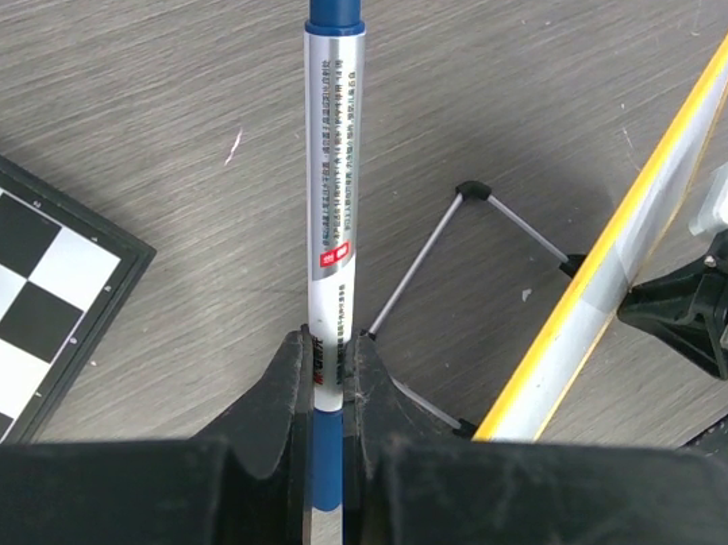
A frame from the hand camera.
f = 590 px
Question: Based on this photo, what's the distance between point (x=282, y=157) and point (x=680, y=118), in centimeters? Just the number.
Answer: 22.4

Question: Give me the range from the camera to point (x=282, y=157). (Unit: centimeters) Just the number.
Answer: 38.0

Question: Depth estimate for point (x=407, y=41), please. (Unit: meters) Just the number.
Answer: 0.404

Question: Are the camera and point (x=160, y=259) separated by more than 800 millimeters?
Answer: nope

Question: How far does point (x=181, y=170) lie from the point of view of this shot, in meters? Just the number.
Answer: 0.358

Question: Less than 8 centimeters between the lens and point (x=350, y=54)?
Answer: nope

